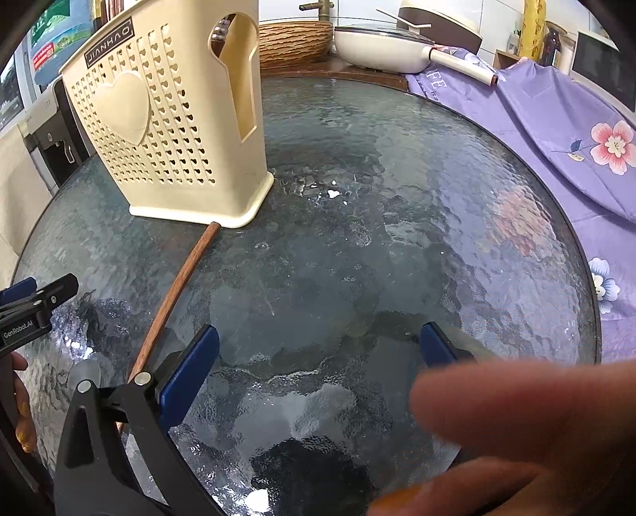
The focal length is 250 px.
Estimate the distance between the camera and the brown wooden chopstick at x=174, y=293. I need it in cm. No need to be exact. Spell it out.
twelve centimetres
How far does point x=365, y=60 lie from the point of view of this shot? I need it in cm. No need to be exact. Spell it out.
forty-seven centimetres
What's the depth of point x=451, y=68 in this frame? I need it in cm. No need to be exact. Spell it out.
forty centimetres
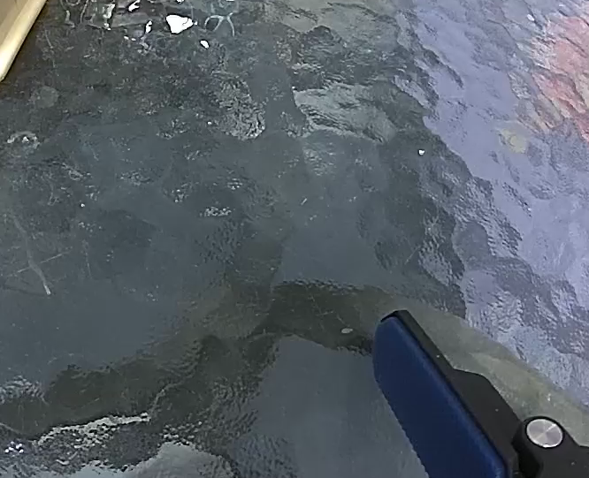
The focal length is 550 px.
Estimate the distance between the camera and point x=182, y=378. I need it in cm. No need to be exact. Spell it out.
twelve centimetres
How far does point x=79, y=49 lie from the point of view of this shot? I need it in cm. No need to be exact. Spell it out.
sixteen centimetres
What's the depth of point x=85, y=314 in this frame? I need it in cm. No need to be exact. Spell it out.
twelve centimetres
